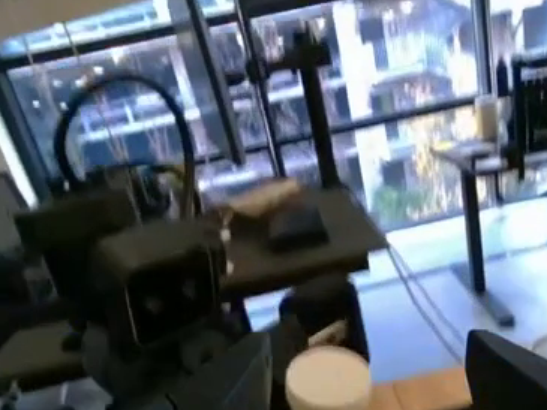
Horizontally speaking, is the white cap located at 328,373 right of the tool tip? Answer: No.
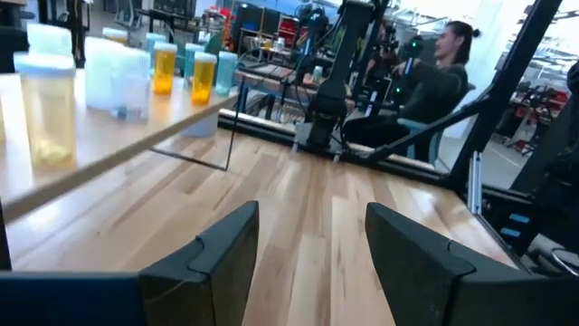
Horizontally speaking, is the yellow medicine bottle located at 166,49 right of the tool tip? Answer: No.
